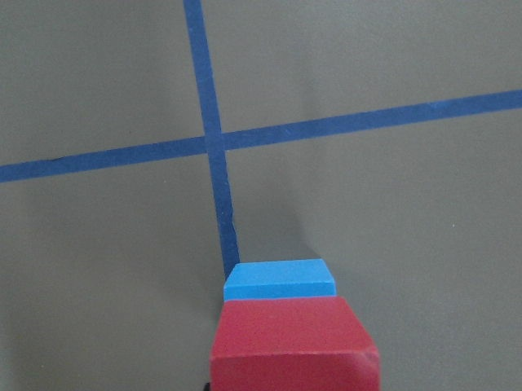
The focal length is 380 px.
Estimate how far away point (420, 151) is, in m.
0.212
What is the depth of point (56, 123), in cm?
22.3
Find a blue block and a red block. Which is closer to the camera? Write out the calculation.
Blue block: pixel (280, 279), depth ≈ 17.7 cm
Red block: pixel (293, 347), depth ≈ 12.0 cm
Comparison: 12.0 < 17.7
Answer: red block
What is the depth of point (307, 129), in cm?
21.5
